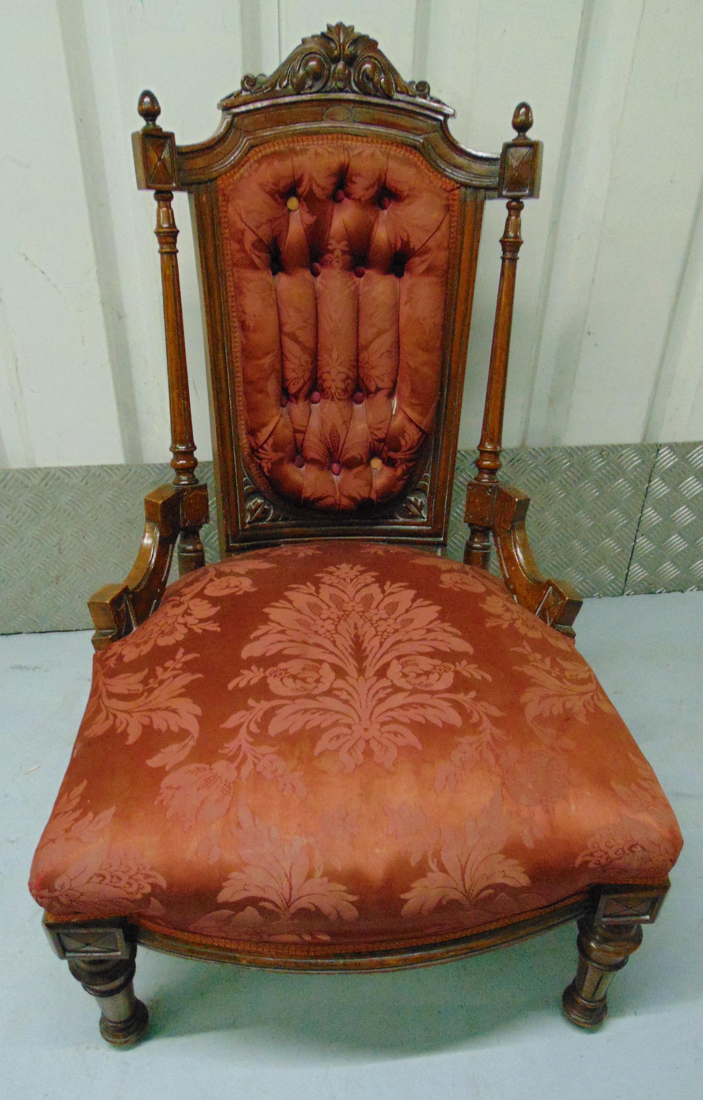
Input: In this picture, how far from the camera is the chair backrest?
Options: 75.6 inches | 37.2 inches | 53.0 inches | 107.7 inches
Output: 37.2 inches
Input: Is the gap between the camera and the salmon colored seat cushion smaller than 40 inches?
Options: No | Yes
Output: Yes
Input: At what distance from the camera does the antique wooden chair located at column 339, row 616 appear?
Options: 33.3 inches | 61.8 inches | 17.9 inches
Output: 33.3 inches
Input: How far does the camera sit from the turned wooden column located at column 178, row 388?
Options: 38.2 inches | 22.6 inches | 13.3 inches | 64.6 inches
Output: 38.2 inches
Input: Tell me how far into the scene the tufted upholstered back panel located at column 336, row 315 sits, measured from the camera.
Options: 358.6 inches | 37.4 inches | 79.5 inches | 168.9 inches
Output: 37.4 inches
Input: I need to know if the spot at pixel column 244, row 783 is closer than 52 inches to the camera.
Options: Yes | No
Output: Yes
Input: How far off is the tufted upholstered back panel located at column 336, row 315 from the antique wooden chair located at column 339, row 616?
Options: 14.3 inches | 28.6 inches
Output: 14.3 inches
